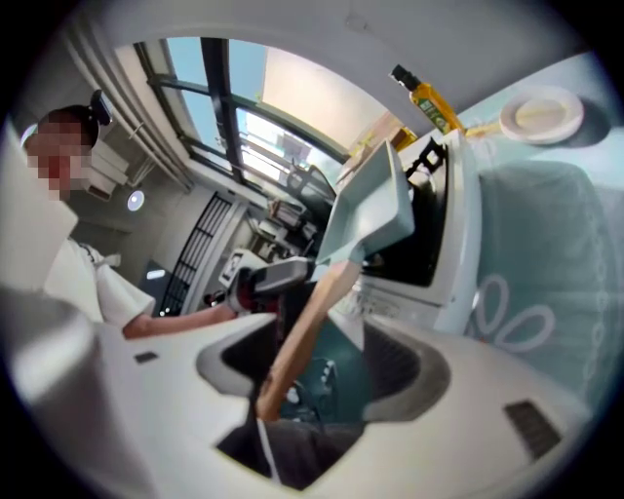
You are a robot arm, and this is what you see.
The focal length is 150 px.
What's the depth of the surface at [370, 142] in this frame?
4.3 feet
I'd like the distance from the camera to the pan at [367, 211].
0.8 feet
Okay, the surface at [209, 230] versus the stove at [444, 262]: which one's closer to the camera?
the stove at [444, 262]
